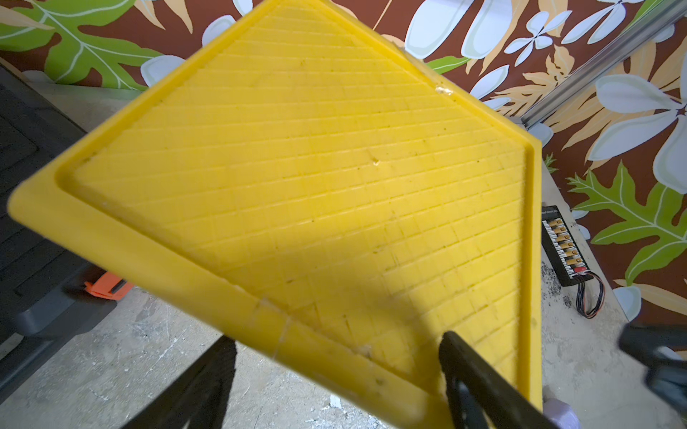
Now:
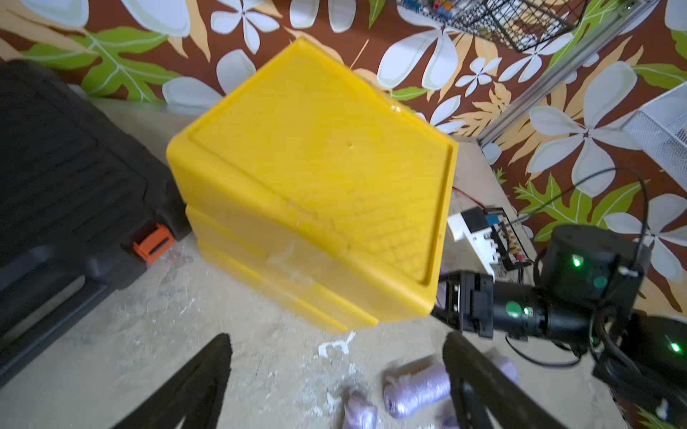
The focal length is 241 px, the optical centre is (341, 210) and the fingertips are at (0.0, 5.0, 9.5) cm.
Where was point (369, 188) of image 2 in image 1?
[409, 240]
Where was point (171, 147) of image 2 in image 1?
[16, 201]
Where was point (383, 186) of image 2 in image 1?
[432, 231]
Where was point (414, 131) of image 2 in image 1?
[474, 126]
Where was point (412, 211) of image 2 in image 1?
[481, 273]
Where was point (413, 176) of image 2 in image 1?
[478, 205]
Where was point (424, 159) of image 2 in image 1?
[493, 172]
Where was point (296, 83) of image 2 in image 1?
[283, 55]
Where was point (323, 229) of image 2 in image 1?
[331, 346]
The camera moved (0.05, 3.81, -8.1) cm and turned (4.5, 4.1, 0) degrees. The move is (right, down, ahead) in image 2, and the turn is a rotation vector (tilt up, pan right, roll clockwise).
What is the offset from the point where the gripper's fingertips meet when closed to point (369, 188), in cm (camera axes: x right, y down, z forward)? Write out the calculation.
Same point in image 1: (409, 240)
Lens distortion: small
Without the rotation = (409, 240) rotated by (-4.5, -4.1, 0) degrees = (391, 259)
Parallax in y = 259 - 188 = 71 px
Pixels from centre = 259 - 210 = 49 px
Depth = (focal length * move down - pixels from centre * move ahead) / parallax = (241 * 3.81 - 49 * (-8.1)) / 71 = (918.21 - (-396.9)) / 71 = 1315.11 / 71 = 18.5 cm
Right of the camera = (x - centre x) * depth / focal length = (369 - 341) * 18.5 / 241 = 2.1 cm
Down from the camera = (y - centre y) * depth / focal length = (188 - 210) * 18.5 / 241 = -1.7 cm
From the fingertips = (right, down, depth) - fingertips = (2.1, -1.7, 18.5) - (0.0, 5.0, 9.5) = (2.1, -6.7, 9.0) cm
Is that point where the fingertips would close? no
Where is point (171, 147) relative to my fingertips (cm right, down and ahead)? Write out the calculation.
Same point in image 1: (16, 201)
Lens distortion: small
Without the rotation = (16, 201) rotated by (-4.5, -4.1, 0) degrees = (-38, 220)
Parallax in x = -38 - 171 = -209 px
Pixels from centre = -38 - 341 = -379 px
Depth = (focal length * move right - pixels from centre * move ahead) / parallax = (241 * 0.05 - (-379) * (-8.1)) / (-209) = (12.05 - 3069.9) / (-209) = -3057.85 / (-209) = 14.6 cm
Right of the camera ≈ -10.3 cm
Down from the camera ≈ -3.6 cm
From the fingertips = (right, down, depth) - fingertips = (-10.3, -3.6, 14.6) - (0.0, 5.0, 9.5) = (-10.3, -8.6, 5.1) cm
Is that point where the fingertips would close? no
